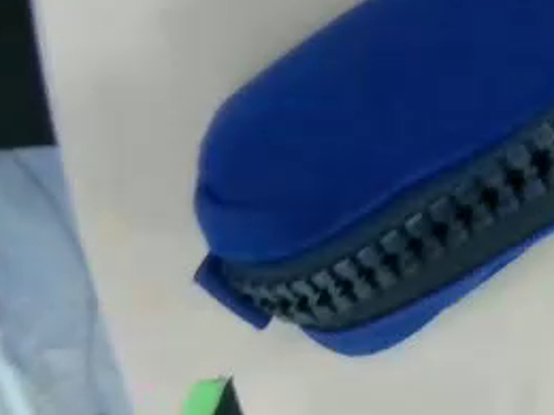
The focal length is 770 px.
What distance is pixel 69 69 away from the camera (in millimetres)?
302

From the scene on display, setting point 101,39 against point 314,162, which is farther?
point 101,39

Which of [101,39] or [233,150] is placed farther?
[101,39]

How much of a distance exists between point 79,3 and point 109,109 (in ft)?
0.14

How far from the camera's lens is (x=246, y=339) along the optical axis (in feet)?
1.14

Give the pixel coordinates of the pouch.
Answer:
[503, 105]

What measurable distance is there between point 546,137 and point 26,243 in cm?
149.0

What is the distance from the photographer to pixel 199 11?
0.919 ft

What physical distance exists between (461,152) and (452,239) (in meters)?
0.02

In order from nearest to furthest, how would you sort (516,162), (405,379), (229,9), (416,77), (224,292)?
(516,162)
(416,77)
(224,292)
(229,9)
(405,379)

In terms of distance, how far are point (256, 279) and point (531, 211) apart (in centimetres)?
8.2

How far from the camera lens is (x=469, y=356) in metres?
0.33

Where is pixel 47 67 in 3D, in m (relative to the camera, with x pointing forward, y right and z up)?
(0.304, -0.095, 0.055)

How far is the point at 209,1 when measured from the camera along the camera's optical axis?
0.911ft

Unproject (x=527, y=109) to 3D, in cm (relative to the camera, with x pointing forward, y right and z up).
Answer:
(18.4, 6.2, 2.4)

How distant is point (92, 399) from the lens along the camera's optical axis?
1715 mm

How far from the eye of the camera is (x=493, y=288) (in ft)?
1.03

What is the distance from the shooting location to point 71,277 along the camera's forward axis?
1563 mm
